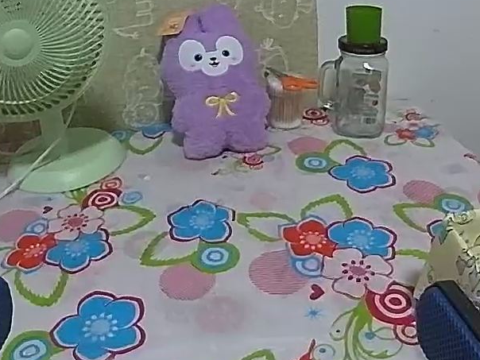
### Spin the picture half a turn in its own plane. Which side of the green lid at column 362, row 17 is the green desk fan at column 17, row 17 on then, left or right?
Right

### To guard the purple plush toy at column 207, row 63 against a sideways collision with the green desk fan at column 17, row 17, on which side of the purple plush toy at column 207, row 63 should a bumper go, right or left?
Left

### Quick one: tapping the purple plush toy at column 207, row 63 to move it nearer the green lid at column 362, row 17. left or right side, as seen in the image?
Left

